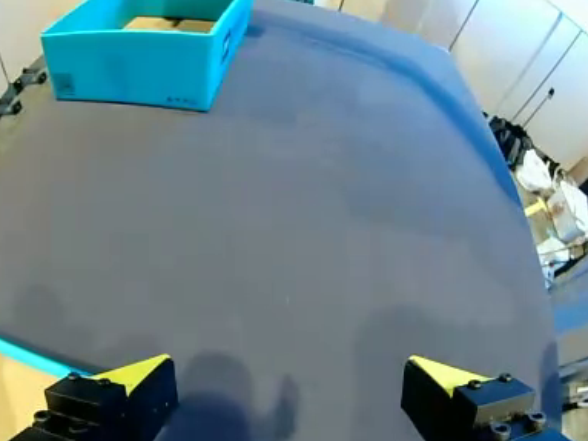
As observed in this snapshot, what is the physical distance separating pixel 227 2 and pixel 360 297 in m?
0.701

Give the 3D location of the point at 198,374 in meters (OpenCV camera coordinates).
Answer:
(-0.095, 0.152, 0.288)

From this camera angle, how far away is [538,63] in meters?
1.674

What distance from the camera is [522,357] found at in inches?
14.74

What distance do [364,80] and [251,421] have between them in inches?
26.02

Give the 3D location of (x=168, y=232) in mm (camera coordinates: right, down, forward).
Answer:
(-149, 13, 365)

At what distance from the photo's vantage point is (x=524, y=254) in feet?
1.604

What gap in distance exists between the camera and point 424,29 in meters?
1.818

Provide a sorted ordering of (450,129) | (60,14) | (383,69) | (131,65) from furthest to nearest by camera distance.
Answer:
1. (60,14)
2. (383,69)
3. (450,129)
4. (131,65)

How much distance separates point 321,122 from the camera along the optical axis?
21.01 inches

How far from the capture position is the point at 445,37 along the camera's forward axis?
5.951ft

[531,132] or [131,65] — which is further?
[531,132]

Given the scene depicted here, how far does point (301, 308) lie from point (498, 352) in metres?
0.299

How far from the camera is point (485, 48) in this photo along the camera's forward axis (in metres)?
1.768

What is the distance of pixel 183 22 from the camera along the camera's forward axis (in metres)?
0.652

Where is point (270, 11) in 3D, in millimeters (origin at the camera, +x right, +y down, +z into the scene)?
(-64, -590, 778)

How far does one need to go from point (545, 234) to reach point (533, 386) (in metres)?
2.013

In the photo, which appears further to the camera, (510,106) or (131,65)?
(510,106)

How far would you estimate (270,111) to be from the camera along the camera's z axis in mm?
521

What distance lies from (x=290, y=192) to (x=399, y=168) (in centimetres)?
20.4

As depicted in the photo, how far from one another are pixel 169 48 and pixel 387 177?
0.381 m

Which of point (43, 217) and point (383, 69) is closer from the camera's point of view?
point (43, 217)

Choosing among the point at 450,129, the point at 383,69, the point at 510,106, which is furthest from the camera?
the point at 510,106
